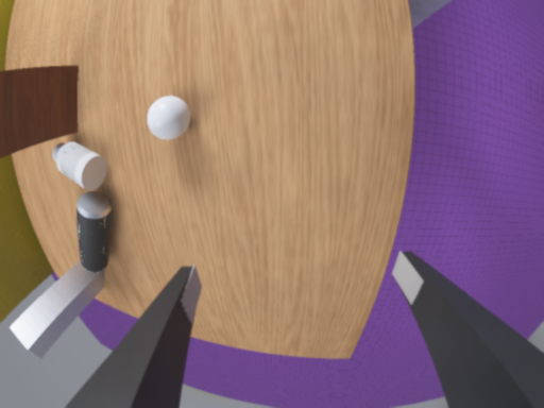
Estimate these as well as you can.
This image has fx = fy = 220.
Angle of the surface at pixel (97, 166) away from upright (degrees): 0 degrees
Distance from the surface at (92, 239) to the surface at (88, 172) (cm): 9.5 cm
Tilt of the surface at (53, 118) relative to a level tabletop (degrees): 90 degrees
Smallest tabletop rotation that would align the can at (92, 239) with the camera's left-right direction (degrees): 59 degrees
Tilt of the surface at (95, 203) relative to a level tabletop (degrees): 90 degrees
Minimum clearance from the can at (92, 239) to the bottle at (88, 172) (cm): 1.3 cm
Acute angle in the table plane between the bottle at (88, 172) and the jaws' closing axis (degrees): 23 degrees
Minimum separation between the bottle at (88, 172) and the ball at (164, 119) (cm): 10.5 cm
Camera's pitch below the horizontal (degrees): 64 degrees
